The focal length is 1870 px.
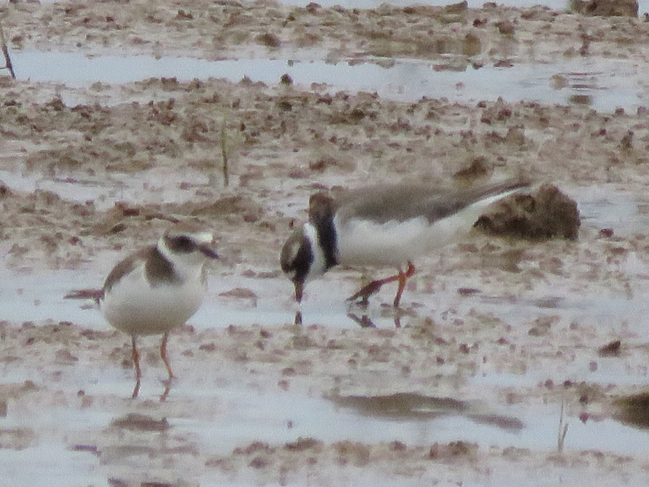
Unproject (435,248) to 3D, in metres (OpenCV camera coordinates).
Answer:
(0.59, 0.03, 9.91)

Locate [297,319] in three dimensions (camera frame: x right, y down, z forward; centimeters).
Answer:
(-13, 36, 888)

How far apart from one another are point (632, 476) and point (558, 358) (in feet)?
5.12

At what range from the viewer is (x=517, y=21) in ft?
53.7

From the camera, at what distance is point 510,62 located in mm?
15117

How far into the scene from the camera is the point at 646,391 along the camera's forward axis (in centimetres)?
759

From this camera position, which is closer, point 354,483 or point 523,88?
point 354,483

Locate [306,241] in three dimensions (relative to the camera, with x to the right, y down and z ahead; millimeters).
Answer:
(-91, -9, 9273)

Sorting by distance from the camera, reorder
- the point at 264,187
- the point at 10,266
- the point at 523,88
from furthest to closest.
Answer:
the point at 523,88, the point at 264,187, the point at 10,266

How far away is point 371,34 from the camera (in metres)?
15.7

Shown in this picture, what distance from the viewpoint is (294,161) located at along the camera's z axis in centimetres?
1175

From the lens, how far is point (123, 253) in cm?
980

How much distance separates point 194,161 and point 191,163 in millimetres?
43

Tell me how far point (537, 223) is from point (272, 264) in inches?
58.9

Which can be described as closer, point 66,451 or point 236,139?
point 66,451

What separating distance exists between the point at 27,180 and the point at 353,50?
188 inches

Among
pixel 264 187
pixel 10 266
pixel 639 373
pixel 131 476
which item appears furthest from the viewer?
pixel 264 187

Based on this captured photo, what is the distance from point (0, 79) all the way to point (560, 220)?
506cm

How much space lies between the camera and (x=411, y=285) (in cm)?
974

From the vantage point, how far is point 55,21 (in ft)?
51.3

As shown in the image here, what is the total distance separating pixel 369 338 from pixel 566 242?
6.61 ft

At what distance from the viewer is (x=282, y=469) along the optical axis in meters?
6.67
